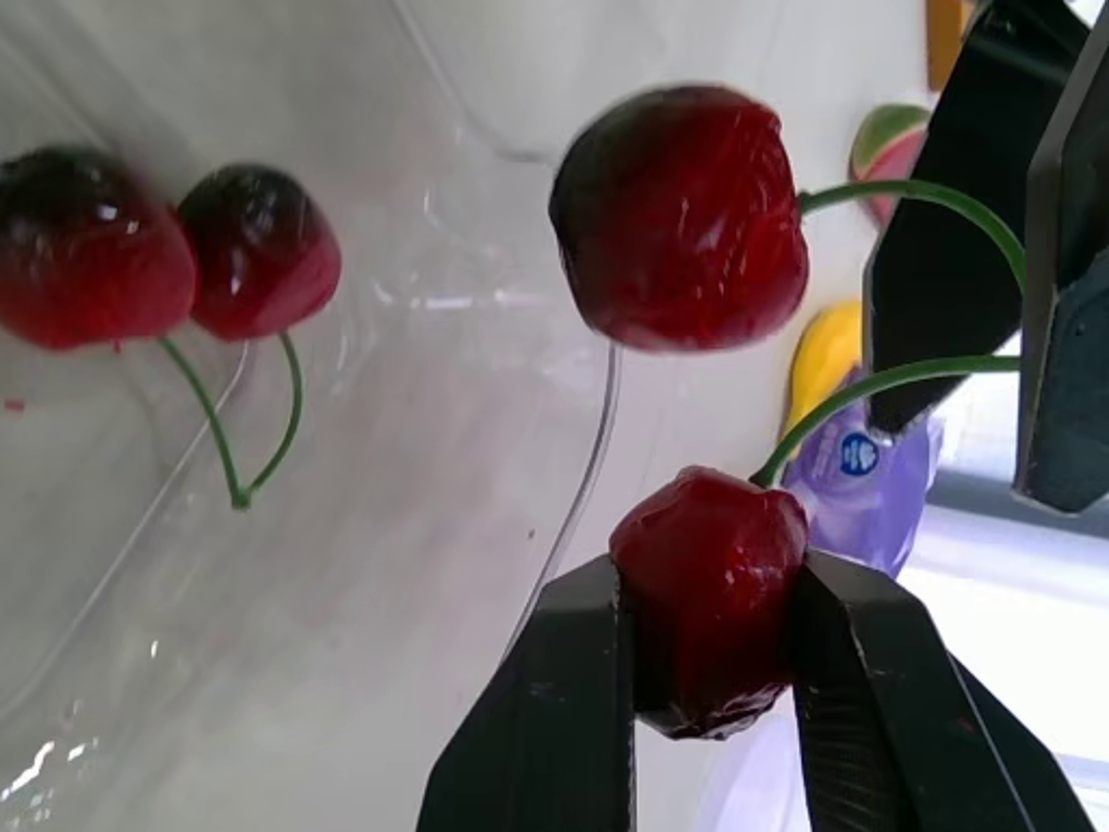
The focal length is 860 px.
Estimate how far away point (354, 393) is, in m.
0.197
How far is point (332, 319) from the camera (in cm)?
18.7
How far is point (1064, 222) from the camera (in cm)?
7.8
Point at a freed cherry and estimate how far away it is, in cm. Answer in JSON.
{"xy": [68, 250], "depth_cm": 12.6}
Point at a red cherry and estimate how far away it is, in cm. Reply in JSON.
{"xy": [674, 196], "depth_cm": 9.3}
